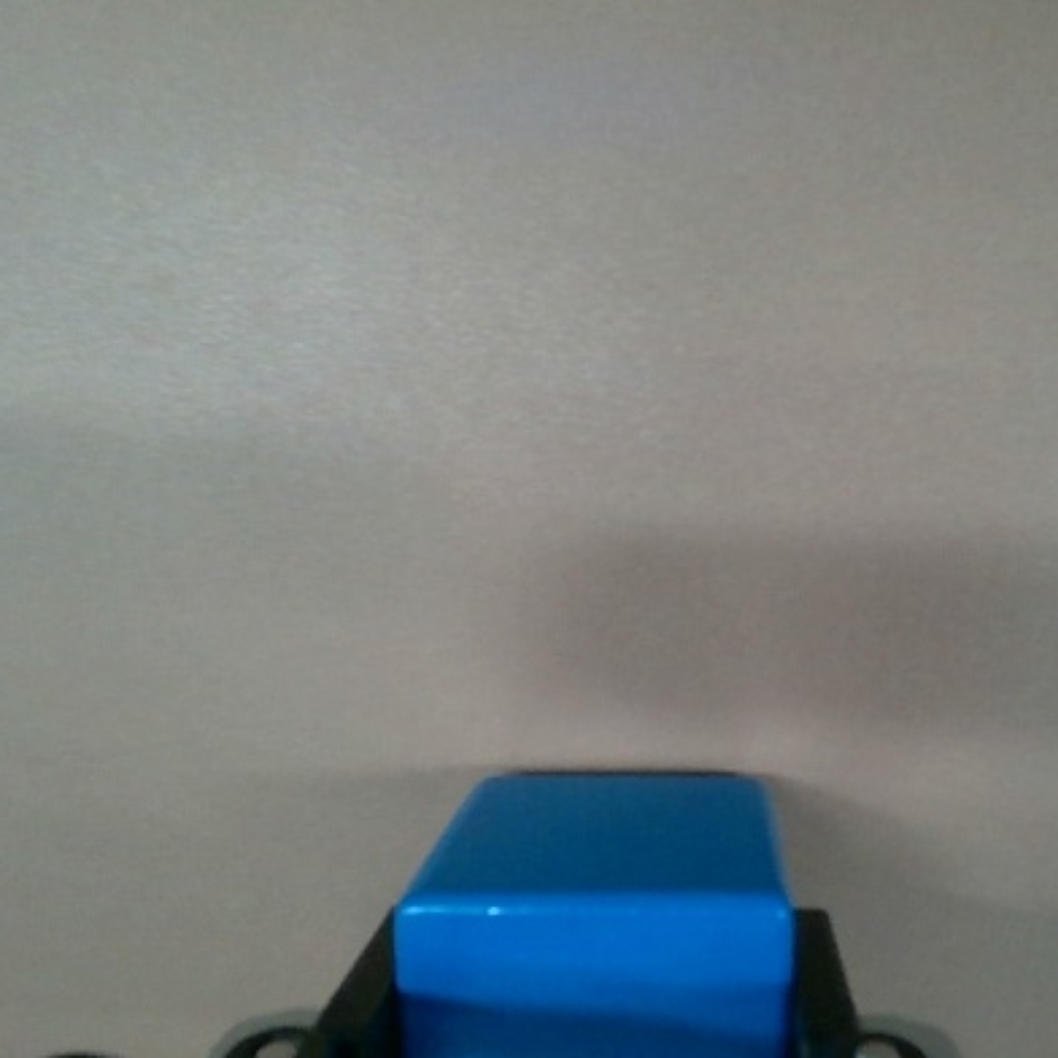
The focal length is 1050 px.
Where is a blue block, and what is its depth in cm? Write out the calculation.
Pixel: (597, 921)
Opposite edges: (403, 1002), (789, 1002)
Span in pixels = 789 - 403 = 386 px
True span ≈ 4.8 cm
Distance from the camera = focal length · true span / span in pixels = 1050 · 4.8 / 386 = 13.1 cm
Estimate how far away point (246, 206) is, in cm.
16.8
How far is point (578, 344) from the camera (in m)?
0.169
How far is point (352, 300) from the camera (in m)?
0.169
